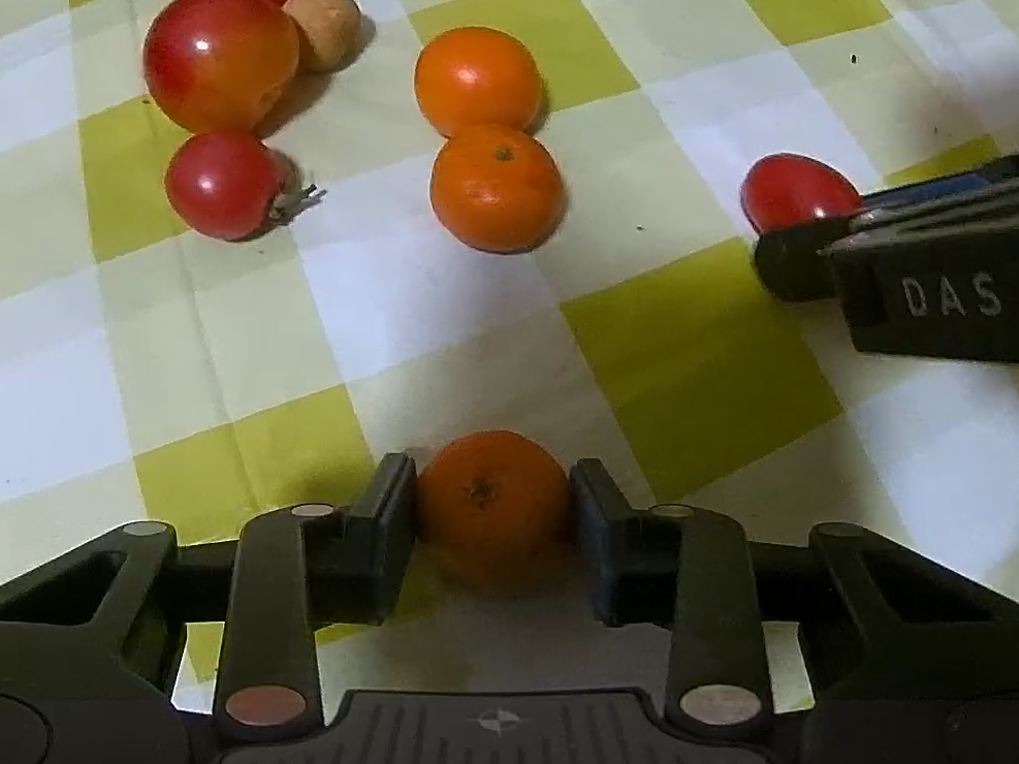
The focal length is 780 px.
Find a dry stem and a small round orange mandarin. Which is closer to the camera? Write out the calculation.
Dry stem: at (287, 202), depth ≈ 20.3 cm
Small round orange mandarin: at (491, 500), depth ≈ 13.9 cm
Compare the depths: 13.9 < 20.3
Closer: small round orange mandarin
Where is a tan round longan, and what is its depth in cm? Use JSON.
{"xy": [321, 26], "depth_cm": 20.9}
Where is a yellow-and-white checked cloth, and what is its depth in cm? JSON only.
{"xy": [686, 346], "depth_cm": 19.0}
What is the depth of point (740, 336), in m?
0.192
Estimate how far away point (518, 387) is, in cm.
18.3
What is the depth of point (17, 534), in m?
0.155
